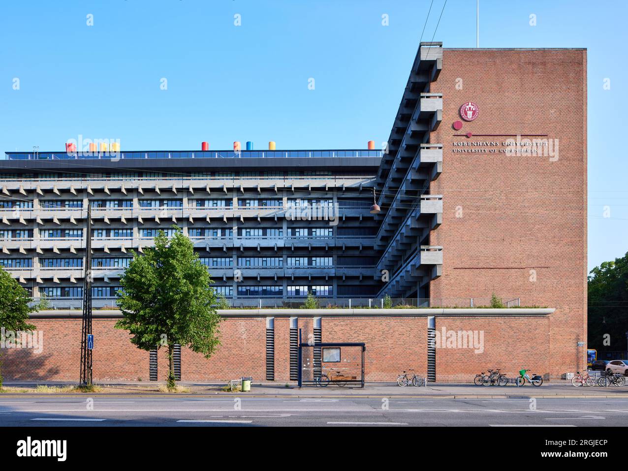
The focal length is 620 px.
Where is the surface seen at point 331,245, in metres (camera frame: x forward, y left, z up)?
(77.69, -2.20, -1.24)

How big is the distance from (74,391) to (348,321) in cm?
1874

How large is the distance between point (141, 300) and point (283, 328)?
12503mm

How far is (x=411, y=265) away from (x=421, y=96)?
13.3m

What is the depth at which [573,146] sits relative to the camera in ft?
160

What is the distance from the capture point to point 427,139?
48904 mm

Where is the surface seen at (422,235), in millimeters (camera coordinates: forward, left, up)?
(51217, -8983, 40)

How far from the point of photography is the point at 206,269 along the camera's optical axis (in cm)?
3442

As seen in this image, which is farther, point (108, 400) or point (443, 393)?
point (443, 393)

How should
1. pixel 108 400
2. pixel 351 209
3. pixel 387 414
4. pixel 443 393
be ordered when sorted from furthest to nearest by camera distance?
1. pixel 351 209
2. pixel 443 393
3. pixel 108 400
4. pixel 387 414

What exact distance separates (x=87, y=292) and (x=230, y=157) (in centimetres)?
4934

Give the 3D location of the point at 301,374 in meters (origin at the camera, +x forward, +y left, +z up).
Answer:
(36.50, 0.72, -8.23)

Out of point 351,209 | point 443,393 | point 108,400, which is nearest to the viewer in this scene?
point 108,400

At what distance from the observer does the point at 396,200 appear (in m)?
58.2

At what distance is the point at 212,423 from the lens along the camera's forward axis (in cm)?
1504

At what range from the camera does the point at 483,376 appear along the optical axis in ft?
126

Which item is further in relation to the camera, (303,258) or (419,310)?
(303,258)

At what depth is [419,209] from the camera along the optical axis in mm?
47964

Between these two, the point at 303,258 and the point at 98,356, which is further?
the point at 303,258

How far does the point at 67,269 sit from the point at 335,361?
5124 cm

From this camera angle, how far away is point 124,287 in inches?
1340

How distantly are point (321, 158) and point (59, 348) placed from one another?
43.4 metres

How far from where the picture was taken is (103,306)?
46012 millimetres
